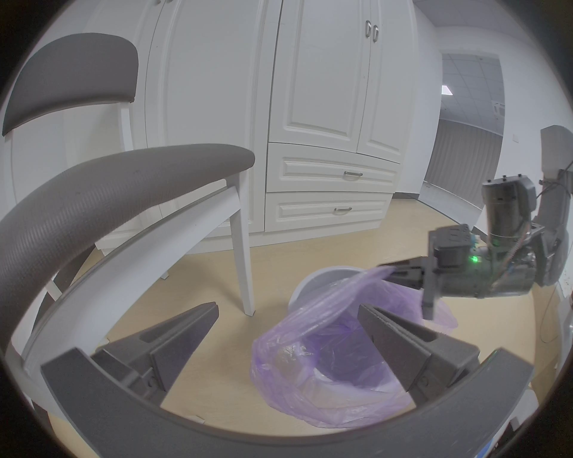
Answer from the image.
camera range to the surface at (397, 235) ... 91.9 cm
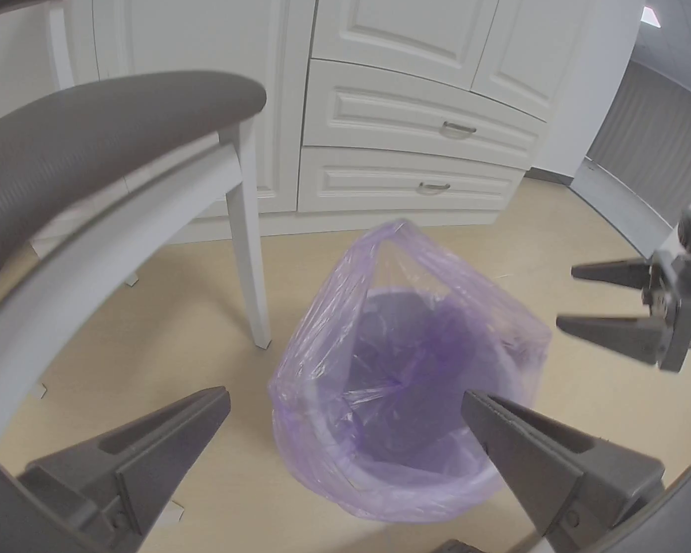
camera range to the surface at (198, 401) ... 7.6 cm
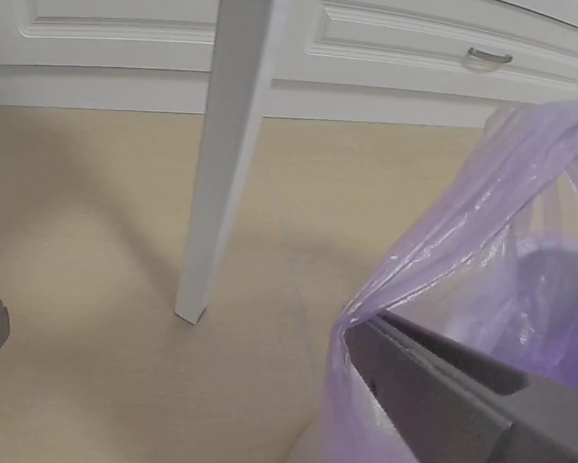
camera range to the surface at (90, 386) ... 29.4 cm
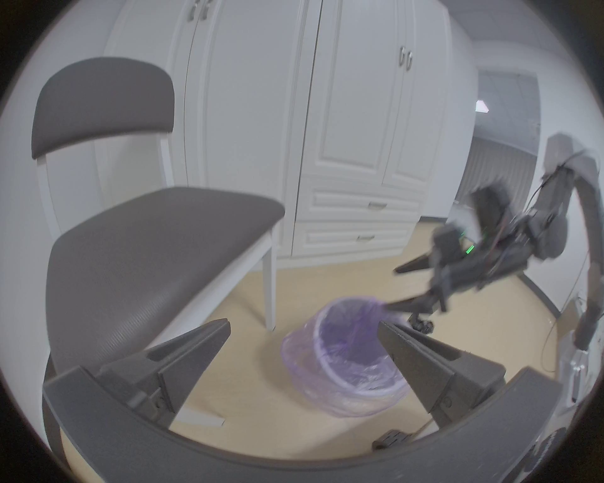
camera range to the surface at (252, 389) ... 34.2 cm
